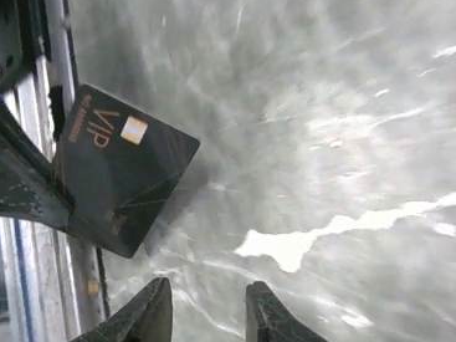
Q: depth of the black VIP credit card at (122, 161)
(Unit: cm) Number only.
A: 21.6
Q: Does the black VIP credit card at (122, 161) measure less than 7 cm from side to side? True or false?
A: True
